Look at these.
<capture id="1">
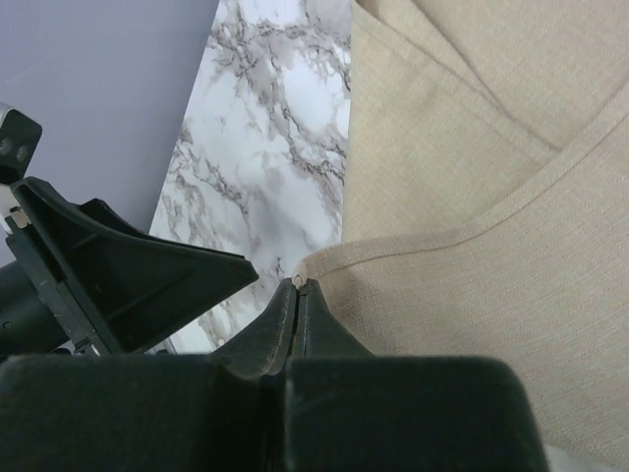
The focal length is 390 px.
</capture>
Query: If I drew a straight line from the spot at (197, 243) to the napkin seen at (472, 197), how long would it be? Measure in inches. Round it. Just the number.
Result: 13
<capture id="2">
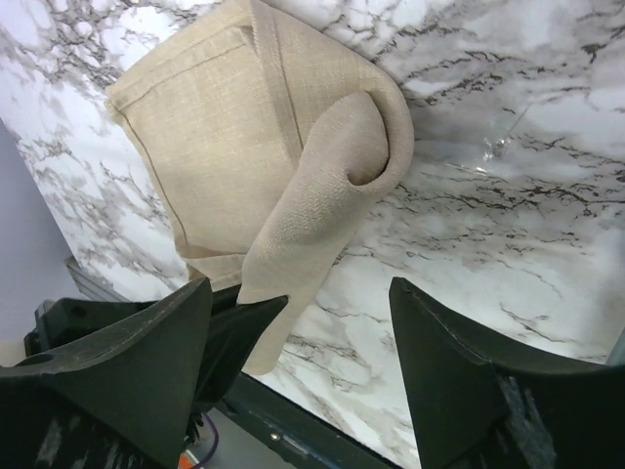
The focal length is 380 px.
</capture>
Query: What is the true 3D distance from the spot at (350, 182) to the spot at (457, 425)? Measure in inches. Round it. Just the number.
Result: 4
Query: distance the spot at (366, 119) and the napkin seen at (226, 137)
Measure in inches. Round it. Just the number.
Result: 5
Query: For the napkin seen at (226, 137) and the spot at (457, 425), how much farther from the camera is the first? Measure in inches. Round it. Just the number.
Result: 6
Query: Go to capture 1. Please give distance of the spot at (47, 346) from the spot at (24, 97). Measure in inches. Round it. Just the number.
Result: 13
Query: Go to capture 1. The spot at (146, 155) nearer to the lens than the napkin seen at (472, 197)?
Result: Nope
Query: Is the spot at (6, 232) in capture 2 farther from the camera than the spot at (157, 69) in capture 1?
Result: Yep
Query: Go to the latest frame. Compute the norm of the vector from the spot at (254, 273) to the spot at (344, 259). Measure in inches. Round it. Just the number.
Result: 2
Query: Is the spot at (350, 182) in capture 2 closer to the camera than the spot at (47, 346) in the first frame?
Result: Yep
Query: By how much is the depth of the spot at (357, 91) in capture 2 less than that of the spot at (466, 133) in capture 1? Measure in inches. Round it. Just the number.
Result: 2
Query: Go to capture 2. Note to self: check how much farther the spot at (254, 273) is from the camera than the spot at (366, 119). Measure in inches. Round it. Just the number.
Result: 2
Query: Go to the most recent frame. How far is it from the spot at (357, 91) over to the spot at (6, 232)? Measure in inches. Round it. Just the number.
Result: 25
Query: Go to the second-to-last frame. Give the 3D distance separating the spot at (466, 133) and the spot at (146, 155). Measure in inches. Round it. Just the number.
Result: 17
